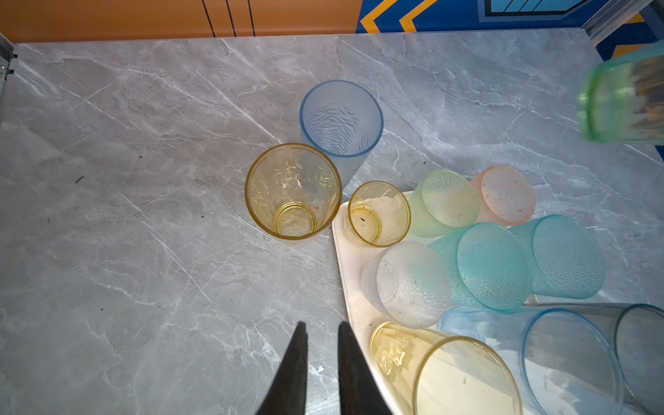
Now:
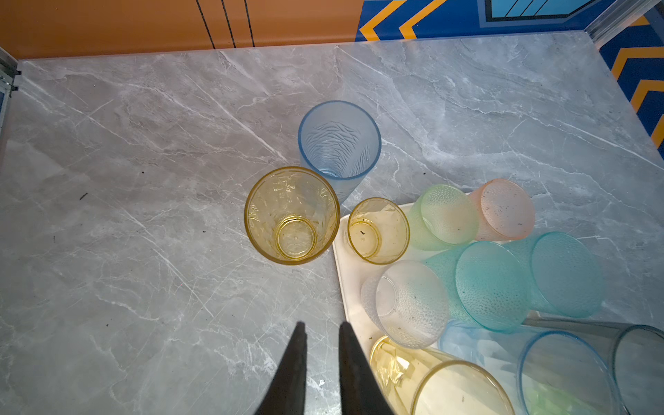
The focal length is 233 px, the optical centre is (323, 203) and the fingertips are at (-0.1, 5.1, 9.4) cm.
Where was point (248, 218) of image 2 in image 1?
[249, 194]
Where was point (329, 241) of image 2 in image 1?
[329, 219]
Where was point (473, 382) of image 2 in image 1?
[475, 361]
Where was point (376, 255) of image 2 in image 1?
[377, 241]
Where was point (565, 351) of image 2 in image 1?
[566, 330]
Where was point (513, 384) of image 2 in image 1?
[516, 361]
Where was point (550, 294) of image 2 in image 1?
[551, 276]
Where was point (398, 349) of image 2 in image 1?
[399, 331]
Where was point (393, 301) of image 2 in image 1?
[392, 288]
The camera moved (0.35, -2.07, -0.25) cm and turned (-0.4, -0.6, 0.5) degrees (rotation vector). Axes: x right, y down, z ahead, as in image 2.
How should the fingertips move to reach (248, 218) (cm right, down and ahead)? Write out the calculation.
Match in image 1: (249, 194)
Lens distortion: small
With the camera's turn undone = (249, 194) rotated by (0.4, 0.6, -0.5) degrees = (252, 193)
Disparity in y = 193 - 218 = -25 px
Pixels from centre = 193 - 203 = -10 px
Depth = (focal length × move down - pixels from centre × move ahead) / disparity = (233 × (-2.07) - (-10) × (-0.25)) / (-25) = (-482.31 - 2.5) / (-25) = -484.81 / (-25) = 19.4 cm
Right of the camera = (x - centre x) × depth / focal length = (248 - 323) × 19.4 / 233 = -6.2 cm
Down from the camera = (y - centre y) × depth / focal length = (218 - 203) × 19.4 / 233 = 1.2 cm
Offset = (right, down, depth) - fingertips = (-6.2, 1.2, 19.4) - (-0.1, 5.1, 9.4) = (-6.1, -3.9, 10.0) cm
Between the fingers? no
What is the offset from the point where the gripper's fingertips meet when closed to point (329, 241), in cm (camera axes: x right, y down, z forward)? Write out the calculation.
Match in image 1: (329, 219)
Lens distortion: small
With the camera's turn undone = (329, 219) rotated by (0.4, 0.6, -0.5) degrees = (332, 217)
Disparity in y = 217 - 241 = -24 px
Pixels from centre = 217 - 203 = 14 px
Depth = (focal length × move down - pixels from centre × move ahead) / disparity = (233 × (-2.07) - 14 × (-0.25)) / (-24) = (-482.31 - (-3.5)) / (-24) = -478.81 / (-24) = 20.0 cm
Right of the camera ≈ 0.4 cm
Down from the camera ≈ 3.0 cm
Offset = (right, down, depth) - fingertips = (0.4, 3.0, 20.0) - (-0.1, 5.1, 9.4) = (0.5, -2.1, 10.6) cm
Between the fingers? no
